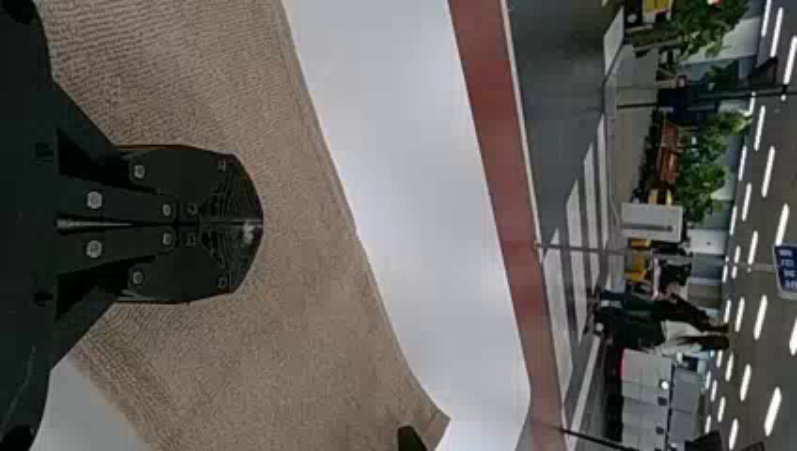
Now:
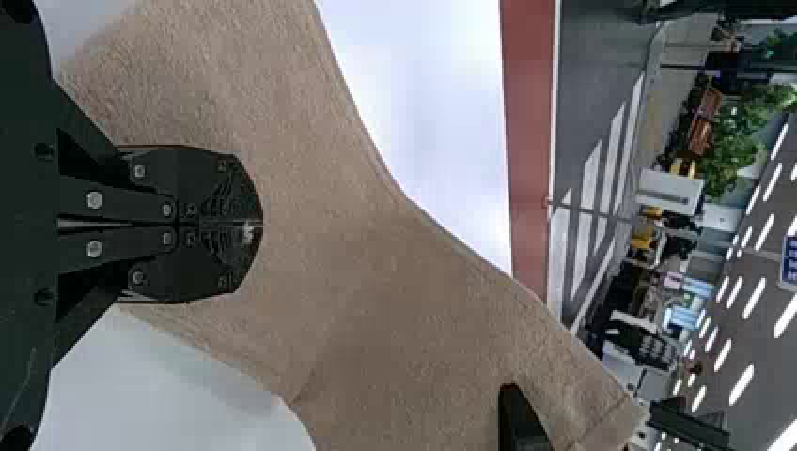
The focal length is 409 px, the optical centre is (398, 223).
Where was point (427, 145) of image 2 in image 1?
[406, 167]
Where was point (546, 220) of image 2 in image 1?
[539, 264]
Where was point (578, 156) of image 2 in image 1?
[558, 198]
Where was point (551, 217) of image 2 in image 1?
[543, 259]
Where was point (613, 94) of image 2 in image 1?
[580, 137]
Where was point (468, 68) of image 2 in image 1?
[435, 94]
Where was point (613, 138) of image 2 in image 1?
[588, 177]
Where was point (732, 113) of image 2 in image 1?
[692, 142]
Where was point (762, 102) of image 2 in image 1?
[717, 129]
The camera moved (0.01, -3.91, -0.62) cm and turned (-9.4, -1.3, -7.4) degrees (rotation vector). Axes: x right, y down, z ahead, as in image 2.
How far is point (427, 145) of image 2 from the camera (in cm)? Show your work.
In image 1: (406, 167)
Lens distortion: small
With the camera's turn undone = (406, 167) rotated by (9.4, 1.3, 7.4) degrees = (428, 99)
Parallax in y = 99 - 145 = -46 px
Pixels from centre = 99 - 223 = -124 px
Depth = (focal length · move down - pixels from centre · move ahead) / parallax = (409 · (-3.91) - (-124) · (-0.62)) / (-46) = (-1599.19 - 76.88) / (-46) = -1676.07 / (-46) = 36.4 cm
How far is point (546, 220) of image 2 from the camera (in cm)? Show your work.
In image 1: (539, 264)
Lens distortion: small
With the camera's turn undone = (539, 264) rotated by (9.4, 1.3, 7.4) degrees = (546, 215)
Parallax in y = 215 - 220 = -5 px, too small to triangulate
Depth by eye ≈ 362.5 cm
